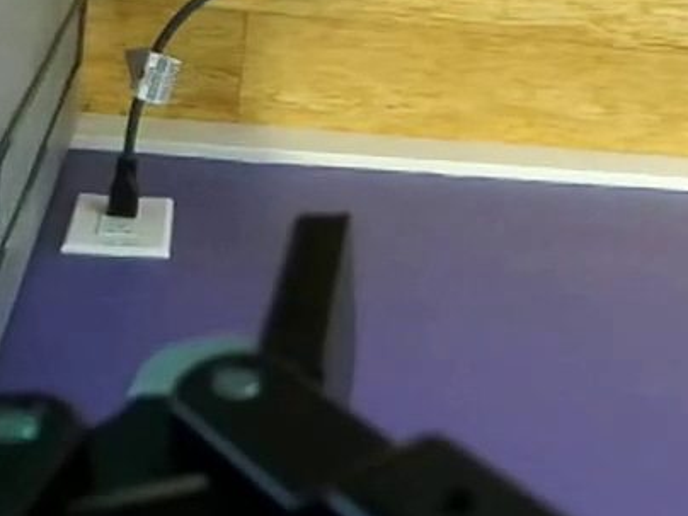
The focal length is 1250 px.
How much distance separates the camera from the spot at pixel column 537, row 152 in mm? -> approximately 1269 mm
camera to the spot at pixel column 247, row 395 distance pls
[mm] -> approximately 119 mm
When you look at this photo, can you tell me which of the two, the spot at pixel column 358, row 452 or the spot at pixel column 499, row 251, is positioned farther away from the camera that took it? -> the spot at pixel column 499, row 251
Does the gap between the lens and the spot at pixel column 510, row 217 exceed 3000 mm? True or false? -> false
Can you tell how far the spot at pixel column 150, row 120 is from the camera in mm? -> approximately 1227 mm
